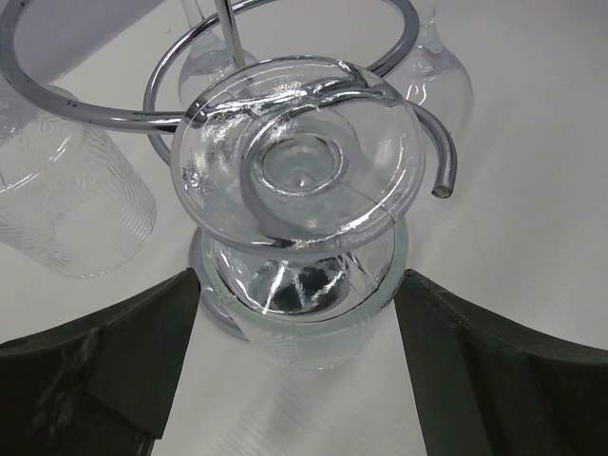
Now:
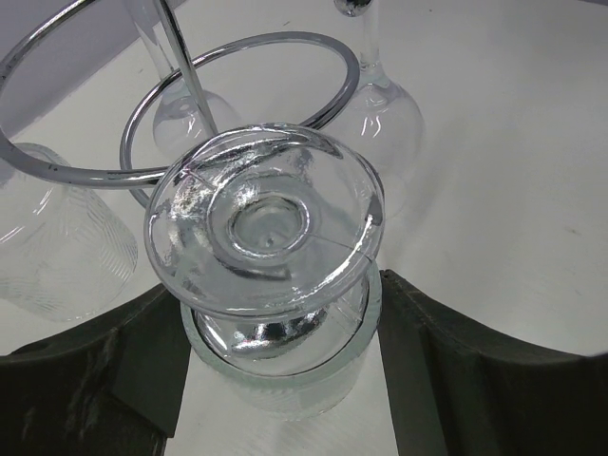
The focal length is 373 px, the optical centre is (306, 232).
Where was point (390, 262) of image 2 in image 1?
[416, 246]
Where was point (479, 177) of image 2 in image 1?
[518, 164]
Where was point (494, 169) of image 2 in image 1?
[535, 157]
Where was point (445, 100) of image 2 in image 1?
[488, 79]
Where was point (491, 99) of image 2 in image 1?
[539, 81]
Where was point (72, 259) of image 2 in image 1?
[89, 214]
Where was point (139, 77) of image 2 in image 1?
[167, 34]
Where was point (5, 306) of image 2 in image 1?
[22, 258]
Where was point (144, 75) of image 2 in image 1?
[173, 33]
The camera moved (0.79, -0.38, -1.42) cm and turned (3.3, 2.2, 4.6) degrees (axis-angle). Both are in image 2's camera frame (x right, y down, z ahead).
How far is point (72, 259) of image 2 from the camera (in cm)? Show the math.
Match in image 1: (89, 214)
Lens distortion: small
Corrected for the turn = (89, 214) rotated by (-3.3, -2.2, -4.6) degrees = (69, 254)
Shift in y = 254 - 259 = -5 px, too small to triangulate
Depth ≈ 18.0 cm
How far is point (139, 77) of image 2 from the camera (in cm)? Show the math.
Match in image 1: (167, 34)
Lens distortion: small
Corrected for the turn = (167, 34) rotated by (-3.3, -2.2, -4.6) degrees = (140, 70)
Shift in y = 70 - 77 = -7 px, too small to triangulate
Depth ≈ 51.3 cm
